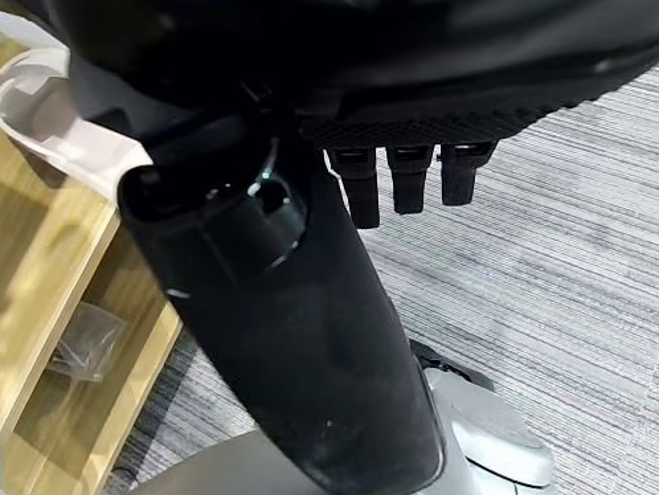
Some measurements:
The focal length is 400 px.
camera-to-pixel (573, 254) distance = 21.6 inches
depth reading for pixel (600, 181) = 22.1 inches
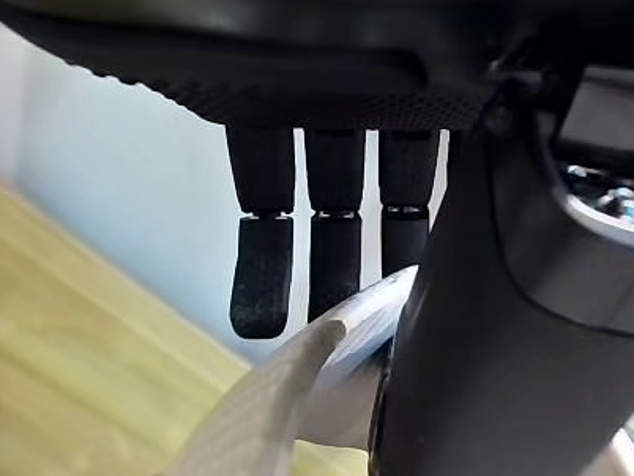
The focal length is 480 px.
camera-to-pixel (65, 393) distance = 11.1 inches
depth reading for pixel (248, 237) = 6.0 inches
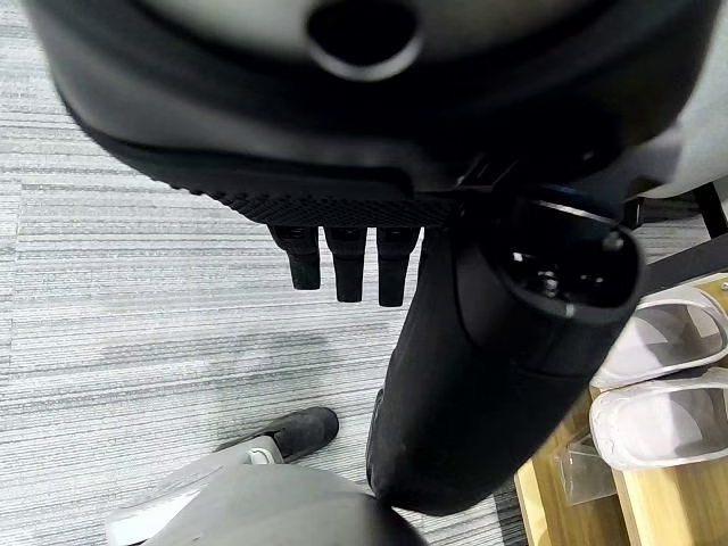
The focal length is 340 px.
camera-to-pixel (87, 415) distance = 19.5 inches
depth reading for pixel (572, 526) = 19.9 inches
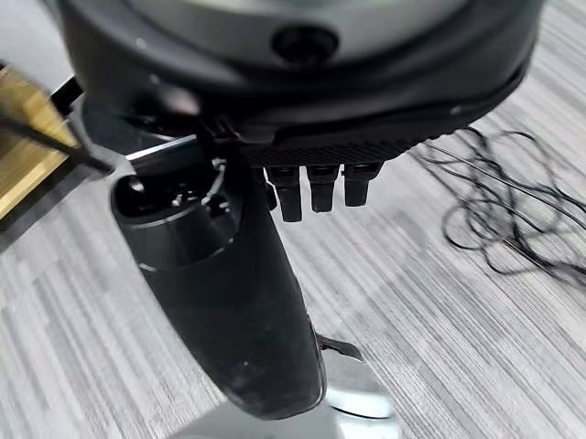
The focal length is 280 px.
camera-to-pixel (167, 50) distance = 1.6 inches
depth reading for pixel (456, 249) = 22.3 inches
